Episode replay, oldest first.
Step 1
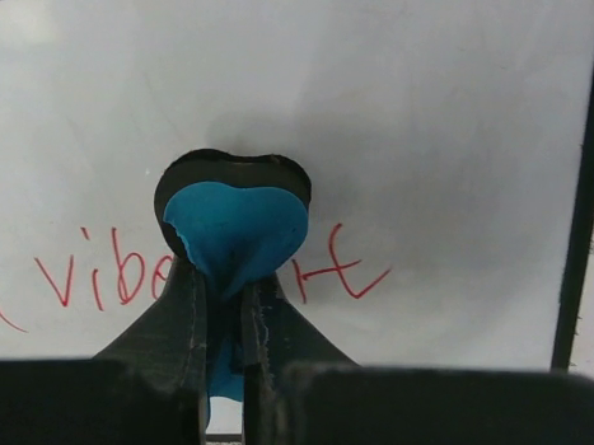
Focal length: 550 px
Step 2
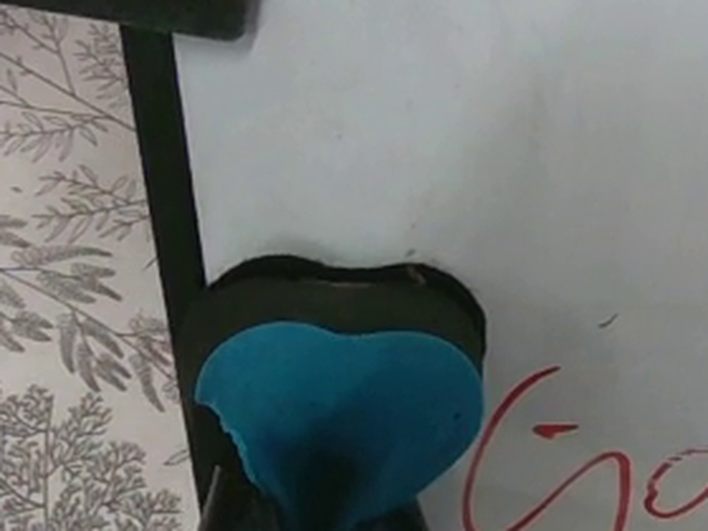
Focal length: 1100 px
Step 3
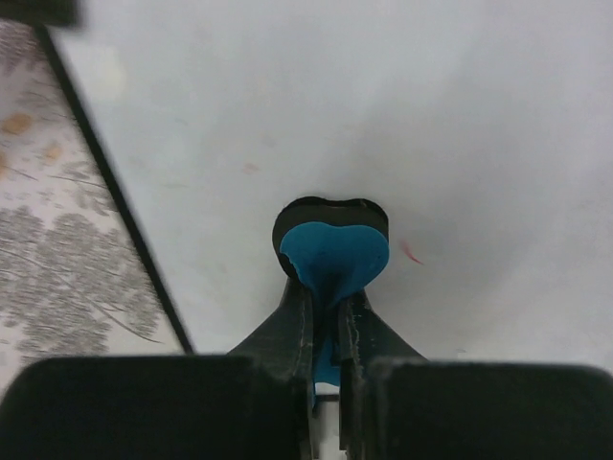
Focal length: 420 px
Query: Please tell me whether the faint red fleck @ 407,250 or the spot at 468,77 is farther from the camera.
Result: the faint red fleck @ 407,250
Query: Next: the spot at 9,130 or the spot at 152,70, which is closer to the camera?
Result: the spot at 152,70
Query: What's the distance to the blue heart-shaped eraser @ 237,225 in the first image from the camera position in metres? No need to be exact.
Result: 0.12 m
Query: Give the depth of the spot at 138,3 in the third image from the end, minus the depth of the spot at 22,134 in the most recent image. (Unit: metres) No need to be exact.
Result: -0.19 m
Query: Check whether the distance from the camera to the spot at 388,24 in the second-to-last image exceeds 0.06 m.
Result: yes
